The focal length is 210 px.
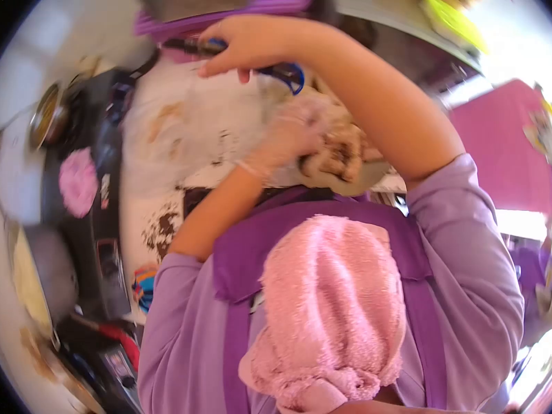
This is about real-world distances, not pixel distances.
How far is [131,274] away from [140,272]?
0.323ft

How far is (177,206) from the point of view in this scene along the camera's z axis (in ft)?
1.601

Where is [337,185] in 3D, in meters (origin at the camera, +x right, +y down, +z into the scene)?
(0.133, -0.047, 0.445)

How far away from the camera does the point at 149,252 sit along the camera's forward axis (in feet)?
1.615

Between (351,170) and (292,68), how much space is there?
296mm

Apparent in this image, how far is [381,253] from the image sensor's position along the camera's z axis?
138mm

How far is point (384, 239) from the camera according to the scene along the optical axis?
17.1 cm

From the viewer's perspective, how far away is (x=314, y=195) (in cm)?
35.1

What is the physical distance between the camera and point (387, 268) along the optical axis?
129 millimetres

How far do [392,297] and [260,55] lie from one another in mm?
213

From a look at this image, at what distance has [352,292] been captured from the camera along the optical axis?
0.116 meters

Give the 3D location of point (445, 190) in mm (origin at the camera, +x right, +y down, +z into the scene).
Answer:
(171, -19, 164)

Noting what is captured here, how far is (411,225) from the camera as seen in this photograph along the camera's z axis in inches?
7.67

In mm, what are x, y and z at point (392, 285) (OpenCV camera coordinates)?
(79, 53, 122)

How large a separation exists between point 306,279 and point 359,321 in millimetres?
41

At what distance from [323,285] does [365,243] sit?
45 millimetres

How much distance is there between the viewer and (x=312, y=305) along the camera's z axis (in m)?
0.104
